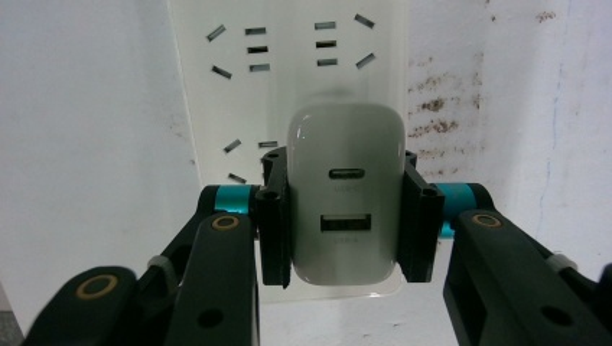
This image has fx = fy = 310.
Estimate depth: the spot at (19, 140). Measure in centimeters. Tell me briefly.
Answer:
The spot at (19, 140) appears at a camera distance of 15.2 cm.
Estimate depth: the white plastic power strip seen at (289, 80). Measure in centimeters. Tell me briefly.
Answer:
The white plastic power strip seen at (289, 80) appears at a camera distance of 11.8 cm.
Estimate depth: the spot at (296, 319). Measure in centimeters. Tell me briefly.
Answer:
The spot at (296, 319) appears at a camera distance of 18.5 cm.
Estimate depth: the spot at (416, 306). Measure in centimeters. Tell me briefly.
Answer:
The spot at (416, 306) appears at a camera distance of 18.3 cm.
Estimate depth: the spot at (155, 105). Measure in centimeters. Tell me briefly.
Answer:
The spot at (155, 105) appears at a camera distance of 14.8 cm.
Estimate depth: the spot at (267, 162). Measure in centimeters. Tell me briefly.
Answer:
The spot at (267, 162) appears at a camera distance of 12.1 cm.
